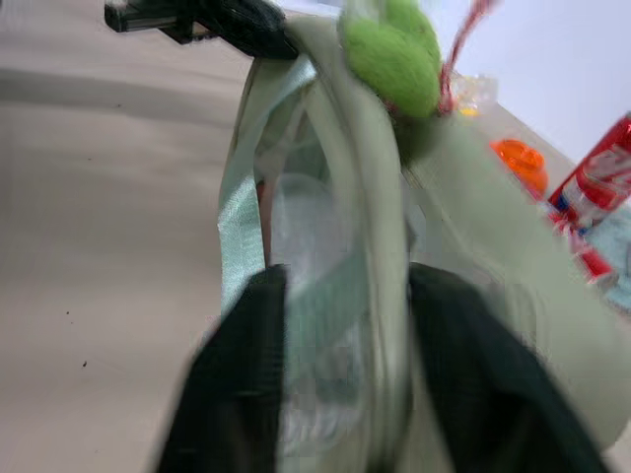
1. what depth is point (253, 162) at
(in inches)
It's 7.8 inches away.
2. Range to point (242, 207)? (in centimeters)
Roughly 20.3 centimeters.
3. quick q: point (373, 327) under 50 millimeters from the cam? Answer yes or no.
no
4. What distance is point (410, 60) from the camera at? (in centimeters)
Depth: 12.0 centimeters.
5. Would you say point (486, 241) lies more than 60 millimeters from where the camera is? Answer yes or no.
yes
